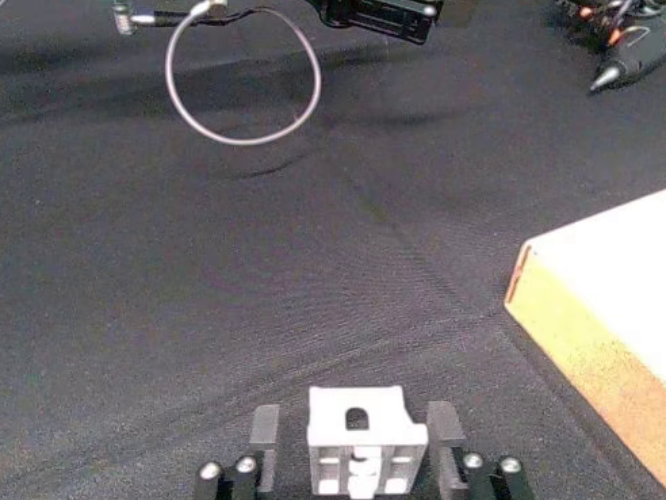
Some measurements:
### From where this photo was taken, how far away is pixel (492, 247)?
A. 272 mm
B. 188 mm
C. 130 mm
A. 272 mm

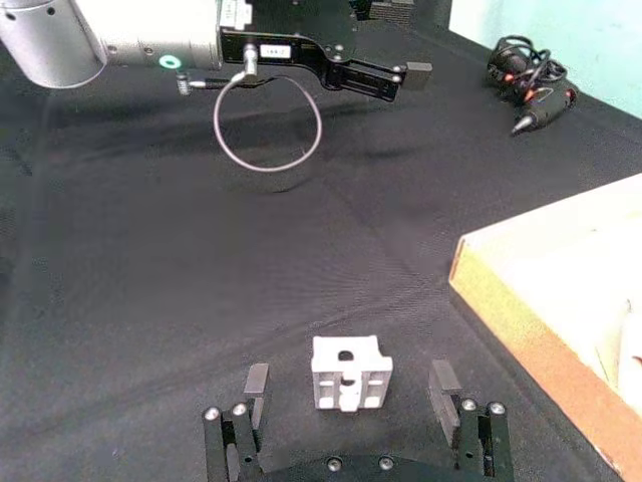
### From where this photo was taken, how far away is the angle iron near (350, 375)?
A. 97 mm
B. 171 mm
B. 171 mm

